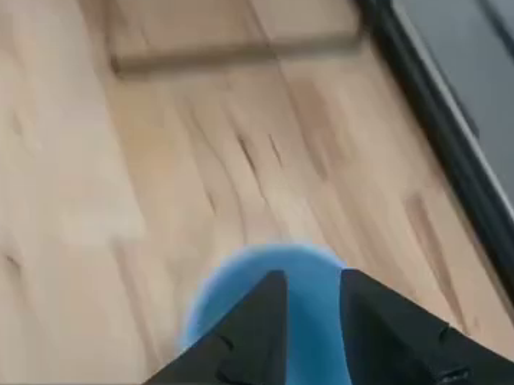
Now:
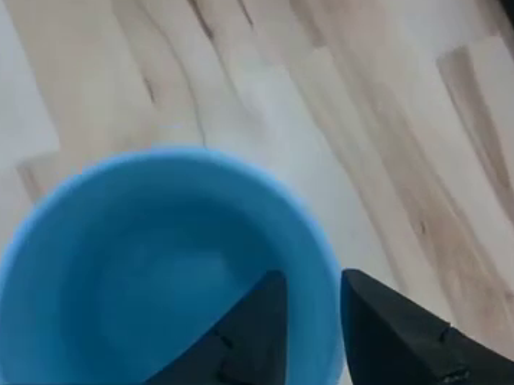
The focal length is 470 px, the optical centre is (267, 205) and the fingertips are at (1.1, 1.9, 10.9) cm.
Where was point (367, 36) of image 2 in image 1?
[356, 178]
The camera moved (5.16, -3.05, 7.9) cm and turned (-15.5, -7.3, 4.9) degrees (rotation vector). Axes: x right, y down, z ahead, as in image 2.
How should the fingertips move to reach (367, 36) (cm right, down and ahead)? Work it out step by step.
Same point in image 1: (356, 178)
Lens distortion: small
Without the rotation = (356, 178) rotated by (15.5, 7.3, -4.9) degrees = (419, 31)
Shift in x = 419 - 367 = 52 px
Pixels from centre = 419 - 267 = 152 px
Depth = (focal length × move right - pixels from centre × move ahead) / shift = (470 × 5.16 - 152 × 7.9) / 52 = (2425.2 - 1200.8) / 52 = 1224.4 / 52 = 23.5 cm
Right of the camera = (x - centre x) × depth / focal length = (367 - 267) × 23.5 / 470 = 5.0 cm
Down from the camera = (y - centre y) × depth / focal length = (36 - 205) × 23.5 / 470 = -8.4 cm
Offset = (right, down, depth) - fingertips = (5.0, -8.4, 23.5) - (1.1, 1.9, 10.9) = (3.9, -10.3, 12.6) cm
Between the fingers? no
